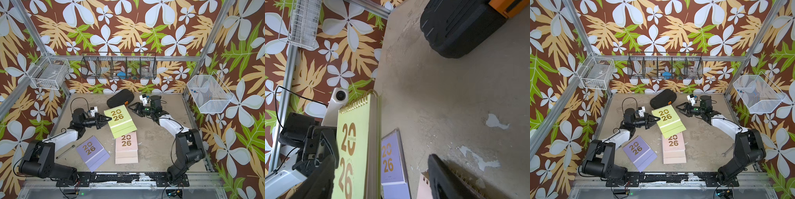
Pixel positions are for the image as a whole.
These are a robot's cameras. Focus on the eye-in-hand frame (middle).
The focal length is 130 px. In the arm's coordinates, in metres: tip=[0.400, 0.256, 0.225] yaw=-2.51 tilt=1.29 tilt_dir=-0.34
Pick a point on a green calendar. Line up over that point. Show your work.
Green calendar: at (356, 153)
Going straight down, the gripper lands at: (519, 160)
Offset right in the picture ≈ -0.055 m
Offset up in the picture ≈ 0.007 m
Picture right, in the arm's axes = (cos(yaw), sin(yaw)) = (cos(-2.51), sin(-2.51)) = (-0.807, -0.590)
Picture up, in the arm's axes = (-sin(yaw), cos(yaw)) = (0.590, -0.807)
Move = offset right × picture right + offset up × picture up = -0.055 × (-0.807, -0.590) + 0.007 × (0.590, -0.807) = (0.049, 0.027) m
Target = tip + move = (0.400, 0.256) + (0.049, 0.027) = (0.449, 0.283) m
Length of the move = √(0.049² + 0.027²) = 0.056 m
Lined up before the move (within 0.02 m)? 0.056 ≥ 0.02, so no
